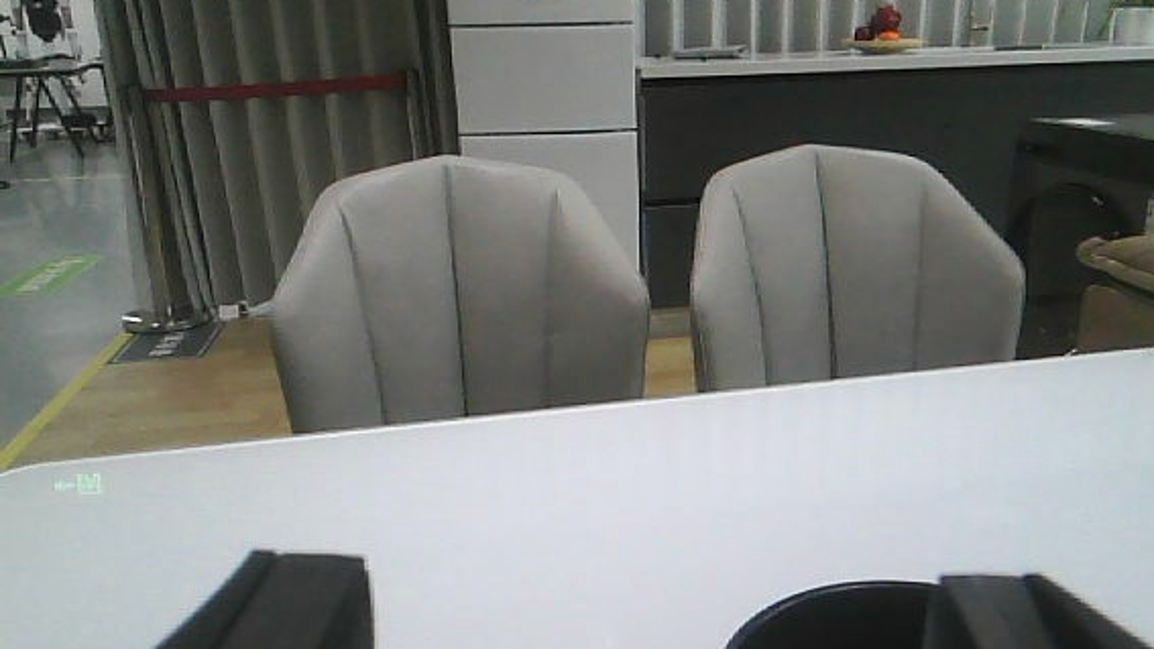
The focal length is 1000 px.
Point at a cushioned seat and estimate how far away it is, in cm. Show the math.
Pixel: (454, 287)
Endpoints: (273, 305), (633, 267)
Size in pixels = sqrt((633 - 273)**2 + (305 - 267)**2) = 362 px
Real size ~ 42.2 cm
Depth = focal length * real size / size in pixels = 1000 * 42.2 / 362 = 116.6 cm
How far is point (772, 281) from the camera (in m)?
1.334
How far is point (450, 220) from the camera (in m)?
1.268
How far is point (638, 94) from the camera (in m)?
2.781
